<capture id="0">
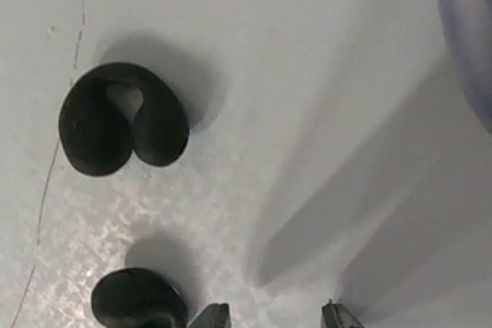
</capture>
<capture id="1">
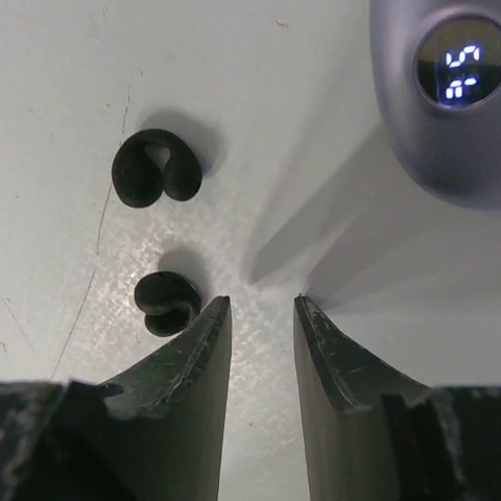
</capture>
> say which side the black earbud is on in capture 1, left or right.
Left
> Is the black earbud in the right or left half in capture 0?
Left
